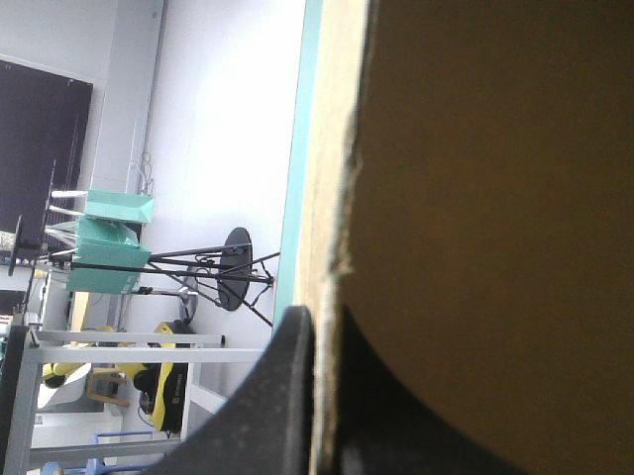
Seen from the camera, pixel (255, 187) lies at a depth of 3.52 meters.
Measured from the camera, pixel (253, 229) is 3.45 meters away.
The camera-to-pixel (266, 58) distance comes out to 3.67 meters.
